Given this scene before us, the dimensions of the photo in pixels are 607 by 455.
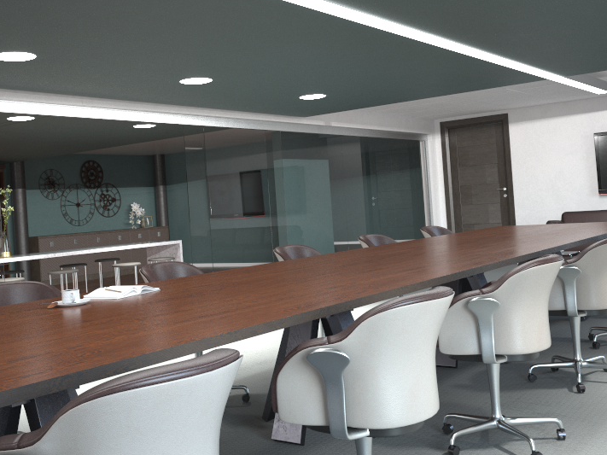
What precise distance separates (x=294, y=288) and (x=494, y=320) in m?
0.78

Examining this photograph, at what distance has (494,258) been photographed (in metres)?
3.73

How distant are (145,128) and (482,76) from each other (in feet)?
12.8

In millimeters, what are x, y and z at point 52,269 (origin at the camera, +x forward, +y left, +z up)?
(12285, 4123, -689)

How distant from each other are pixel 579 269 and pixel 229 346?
2.80 metres

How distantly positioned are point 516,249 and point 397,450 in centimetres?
151

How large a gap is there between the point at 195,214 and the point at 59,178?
257 inches

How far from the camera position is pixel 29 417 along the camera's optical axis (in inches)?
84.2

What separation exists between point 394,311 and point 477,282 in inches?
111

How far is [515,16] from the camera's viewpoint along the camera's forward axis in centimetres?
440

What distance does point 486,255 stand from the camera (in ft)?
12.8

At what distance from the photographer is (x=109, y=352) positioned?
1773 millimetres

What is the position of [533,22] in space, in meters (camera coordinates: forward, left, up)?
(4.60, -1.38, 1.24)

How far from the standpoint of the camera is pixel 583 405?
3.66 m

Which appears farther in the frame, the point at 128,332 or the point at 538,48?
the point at 538,48

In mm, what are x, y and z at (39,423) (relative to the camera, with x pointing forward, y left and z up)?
(2107, 738, -549)

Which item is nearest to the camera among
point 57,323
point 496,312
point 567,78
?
point 57,323

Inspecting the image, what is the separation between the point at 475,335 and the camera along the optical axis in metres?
2.99

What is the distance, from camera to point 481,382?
13.8 ft

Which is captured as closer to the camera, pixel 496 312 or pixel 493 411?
pixel 496 312

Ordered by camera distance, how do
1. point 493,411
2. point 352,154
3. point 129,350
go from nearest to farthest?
point 129,350 < point 493,411 < point 352,154

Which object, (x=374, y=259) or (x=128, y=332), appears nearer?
(x=128, y=332)

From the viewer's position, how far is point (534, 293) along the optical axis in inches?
116
